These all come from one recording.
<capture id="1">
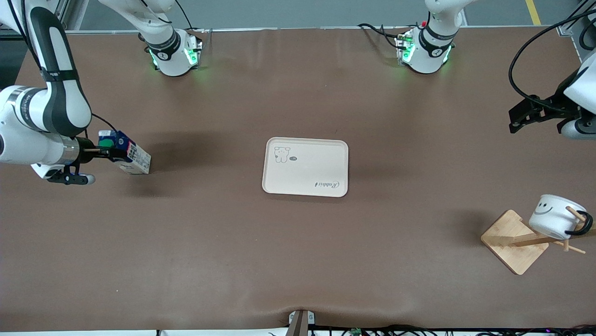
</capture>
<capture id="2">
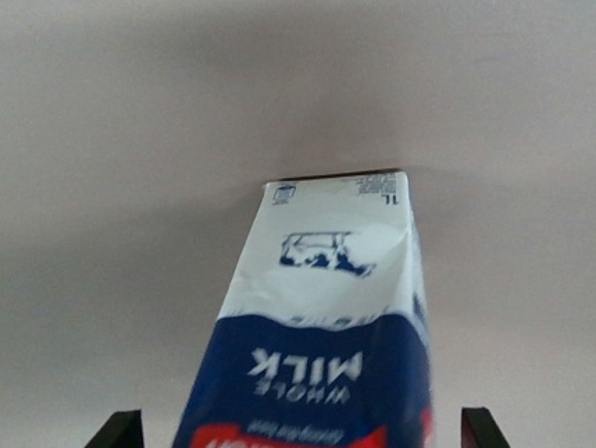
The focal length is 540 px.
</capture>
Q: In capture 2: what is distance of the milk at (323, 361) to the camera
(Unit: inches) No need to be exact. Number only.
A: 7
